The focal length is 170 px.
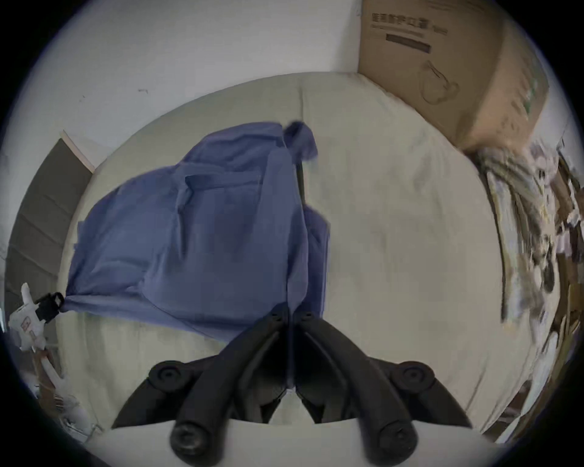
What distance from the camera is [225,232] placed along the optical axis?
0.19 meters

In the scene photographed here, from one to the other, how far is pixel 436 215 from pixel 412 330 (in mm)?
148

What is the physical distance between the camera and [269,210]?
0.19m

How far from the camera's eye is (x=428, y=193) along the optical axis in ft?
0.63

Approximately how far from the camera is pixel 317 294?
14.6 cm

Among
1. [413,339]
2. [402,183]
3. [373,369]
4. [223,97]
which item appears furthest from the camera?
[223,97]

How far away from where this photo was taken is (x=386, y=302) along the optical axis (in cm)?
14.3

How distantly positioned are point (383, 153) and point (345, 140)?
0.214 feet

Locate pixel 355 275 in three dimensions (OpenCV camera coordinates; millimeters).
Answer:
(62, 40, 158)

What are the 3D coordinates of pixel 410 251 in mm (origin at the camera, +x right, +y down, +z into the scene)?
(131, 19, 161)

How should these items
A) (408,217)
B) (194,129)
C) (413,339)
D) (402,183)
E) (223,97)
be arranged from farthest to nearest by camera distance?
1. (223,97)
2. (194,129)
3. (402,183)
4. (408,217)
5. (413,339)

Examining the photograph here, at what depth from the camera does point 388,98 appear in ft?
1.13

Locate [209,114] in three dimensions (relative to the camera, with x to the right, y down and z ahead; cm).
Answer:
(-22.9, -33.2, 36.8)

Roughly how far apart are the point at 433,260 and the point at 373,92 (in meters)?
0.51

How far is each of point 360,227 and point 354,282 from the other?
0.06 m

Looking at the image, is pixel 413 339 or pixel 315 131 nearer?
pixel 413 339

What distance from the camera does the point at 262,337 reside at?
0.237 feet

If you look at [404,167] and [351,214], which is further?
[404,167]

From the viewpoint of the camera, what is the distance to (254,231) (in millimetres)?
183

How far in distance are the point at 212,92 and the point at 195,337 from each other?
80.4 cm

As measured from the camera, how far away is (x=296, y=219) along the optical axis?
17.6cm

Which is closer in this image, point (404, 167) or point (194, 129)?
point (404, 167)

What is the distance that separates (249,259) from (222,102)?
50.9cm
